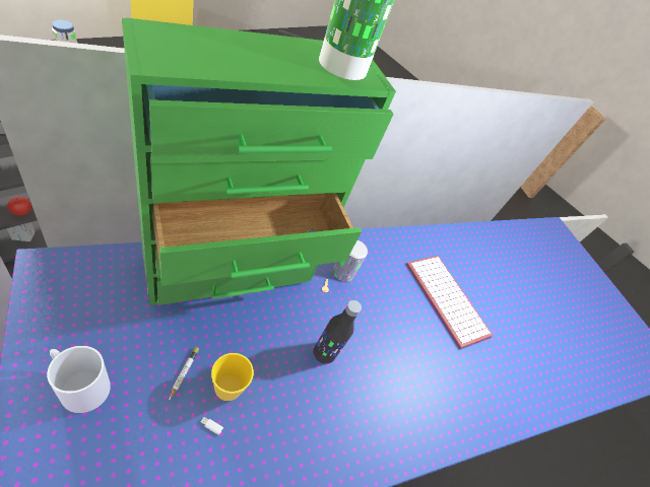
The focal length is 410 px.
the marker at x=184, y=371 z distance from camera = 89.7 centimeters
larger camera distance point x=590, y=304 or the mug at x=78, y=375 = point x=590, y=304
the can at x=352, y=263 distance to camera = 111.7 centimeters
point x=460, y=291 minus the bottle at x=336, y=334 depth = 36.3 centimeters
